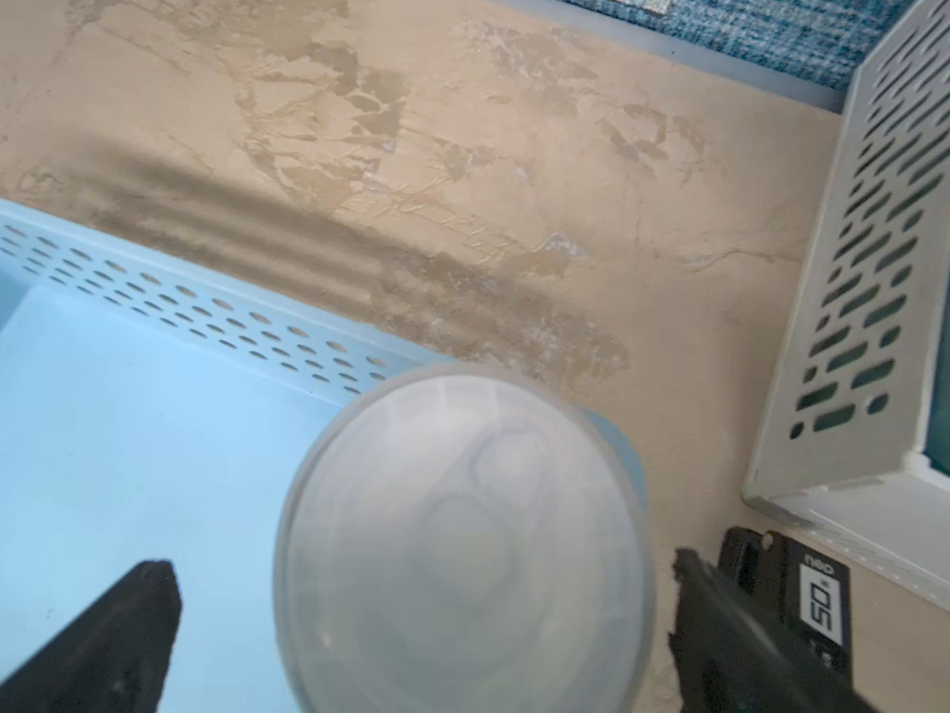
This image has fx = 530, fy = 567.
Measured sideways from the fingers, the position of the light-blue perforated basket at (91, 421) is 6 in left.
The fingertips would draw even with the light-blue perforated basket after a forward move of 5 in.
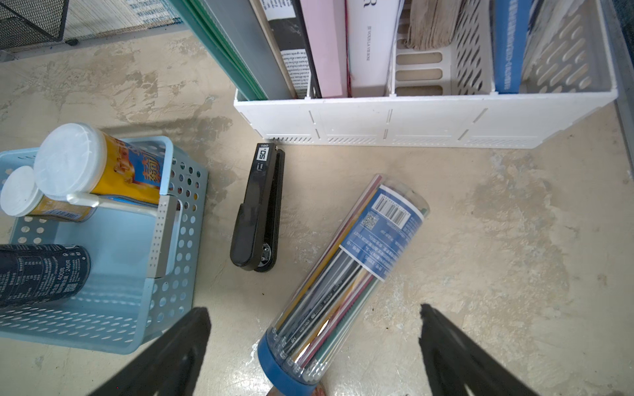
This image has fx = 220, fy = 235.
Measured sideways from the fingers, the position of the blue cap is 1 in left.
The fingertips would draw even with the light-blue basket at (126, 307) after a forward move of 6 in.
